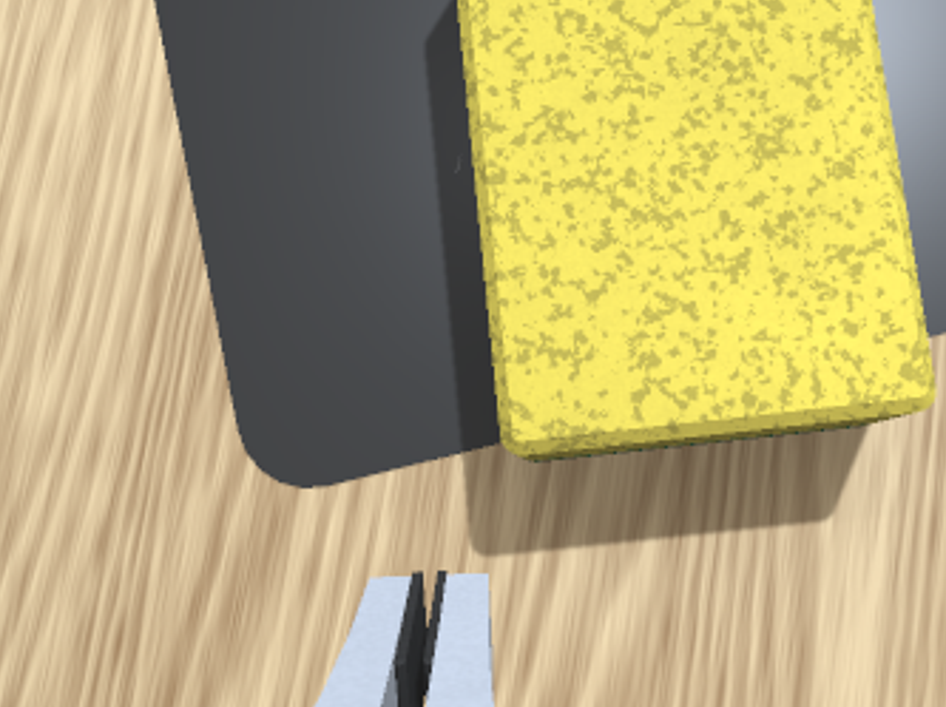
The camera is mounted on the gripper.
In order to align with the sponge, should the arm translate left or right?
right
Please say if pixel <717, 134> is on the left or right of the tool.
right
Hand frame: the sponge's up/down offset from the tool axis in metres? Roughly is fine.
0.05 up
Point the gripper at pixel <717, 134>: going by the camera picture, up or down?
up
